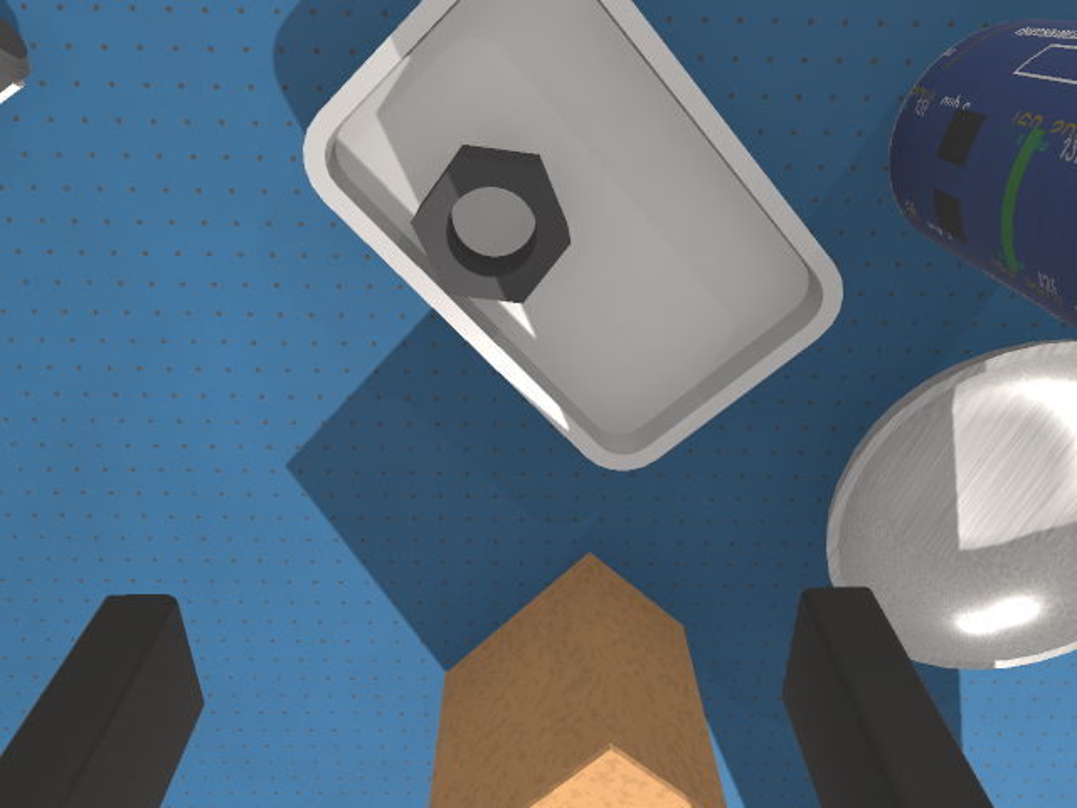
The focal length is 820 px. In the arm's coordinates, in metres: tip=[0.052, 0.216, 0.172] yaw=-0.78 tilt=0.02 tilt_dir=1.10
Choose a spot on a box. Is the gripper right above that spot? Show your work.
Box: pixel (578, 707)
Spot straight below the gripper: (510, 336)
Error right in the picture ≈ 0.017 m
Error up in the picture ≈ -0.079 m
Picture right, in the arm's axes = (cos(yaw), sin(yaw)) = (cos(-0.78), sin(-0.78)) = (0.711, -0.703)
Picture up, in the arm's axes = (-sin(yaw), cos(yaw)) = (0.703, 0.711)
Move = error right * picture right + error up * picture up = 0.017 * (0.711, -0.703) + (-0.079) * (0.703, 0.711) = (-0.043, -0.068) m
New position = tip + move = (0.052, 0.216) + (-0.043, -0.068) = (0.009, 0.148) m
Distance to move = sqrt((-0.043)^2 + (-0.068)^2) = 0.080 m
Lined up (within 0.02 m)? 0.080 >= 0.02, so no
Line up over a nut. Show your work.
Nut: pixel (477, 266)
Spot straight below the gripper: (510, 336)
Error right in the picture ≈ -0.008 m
Error up in the picture ≈ 0.022 m
Picture right, in the arm's axes = (cos(yaw), sin(yaw)) = (cos(-0.78), sin(-0.78)) = (0.711, -0.703)
Picture up, in the arm's axes = (-sin(yaw), cos(yaw)) = (0.703, 0.711)
Move = error right * picture right + error up * picture up = -0.008 * (0.711, -0.703) + 0.022 * (0.703, 0.711) = (0.010, 0.021) m
New position = tip + move = (0.052, 0.216) + (0.010, 0.021) = (0.062, 0.237) m
Distance to move = sqrt(0.010^2 + 0.021^2) = 0.023 m
Lined up to begin with (within 0.02 m)? 0.023 >= 0.02, so no
